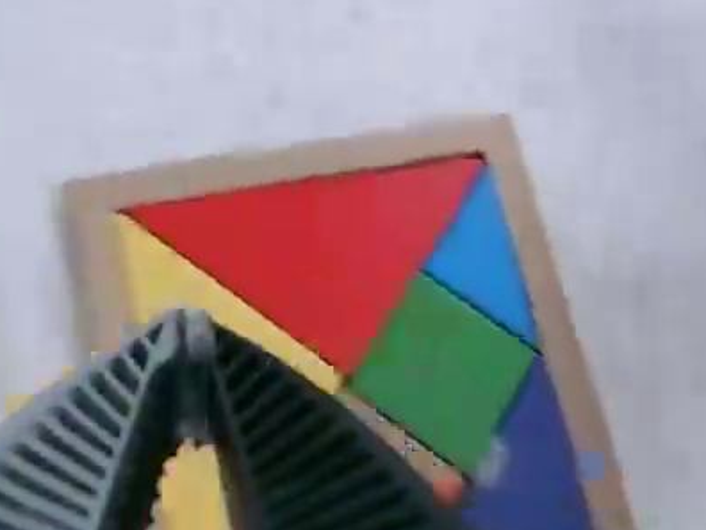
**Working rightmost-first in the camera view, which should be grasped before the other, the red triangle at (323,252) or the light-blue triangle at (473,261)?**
the light-blue triangle

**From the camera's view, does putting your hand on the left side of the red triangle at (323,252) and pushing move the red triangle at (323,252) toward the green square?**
yes

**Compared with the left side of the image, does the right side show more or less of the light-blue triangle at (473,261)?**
more

